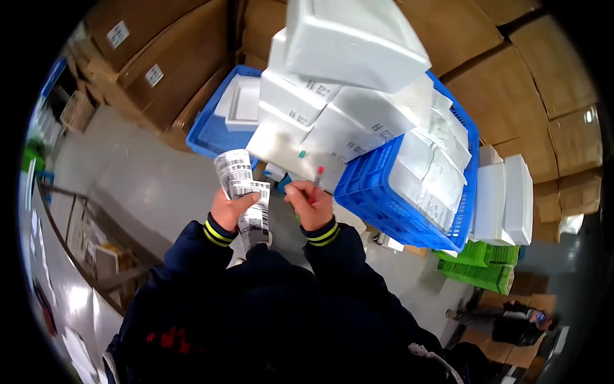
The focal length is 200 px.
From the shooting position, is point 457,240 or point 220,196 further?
point 457,240

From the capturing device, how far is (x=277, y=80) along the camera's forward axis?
396mm

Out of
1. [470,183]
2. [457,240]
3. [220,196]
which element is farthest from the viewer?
[470,183]

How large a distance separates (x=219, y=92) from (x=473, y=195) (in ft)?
4.429

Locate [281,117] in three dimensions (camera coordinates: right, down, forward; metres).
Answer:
(-0.107, -0.257, 0.528)

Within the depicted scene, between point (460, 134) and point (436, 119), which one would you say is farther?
point (460, 134)

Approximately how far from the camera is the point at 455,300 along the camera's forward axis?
5.826 ft

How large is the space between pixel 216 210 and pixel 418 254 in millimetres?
1811

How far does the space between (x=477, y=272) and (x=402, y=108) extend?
5.781 ft

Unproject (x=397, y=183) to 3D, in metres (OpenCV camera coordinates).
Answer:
(0.221, -0.059, 0.516)

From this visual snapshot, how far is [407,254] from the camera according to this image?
5.301ft

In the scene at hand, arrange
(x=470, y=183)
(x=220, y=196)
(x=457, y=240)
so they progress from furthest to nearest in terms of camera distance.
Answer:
(x=470, y=183) → (x=457, y=240) → (x=220, y=196)

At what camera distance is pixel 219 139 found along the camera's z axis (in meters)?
0.941

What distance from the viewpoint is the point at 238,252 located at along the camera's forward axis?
1.225 metres

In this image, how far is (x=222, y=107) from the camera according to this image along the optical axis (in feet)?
2.887

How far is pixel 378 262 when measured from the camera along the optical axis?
1621mm

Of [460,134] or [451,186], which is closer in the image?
[451,186]

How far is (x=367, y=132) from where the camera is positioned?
467 mm

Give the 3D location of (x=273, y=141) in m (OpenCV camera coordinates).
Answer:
(-0.147, -0.206, 0.605)

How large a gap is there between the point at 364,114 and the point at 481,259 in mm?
1631

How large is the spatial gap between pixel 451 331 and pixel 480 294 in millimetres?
691

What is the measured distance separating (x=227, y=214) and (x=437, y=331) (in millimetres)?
2485

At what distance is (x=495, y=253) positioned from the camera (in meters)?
1.154
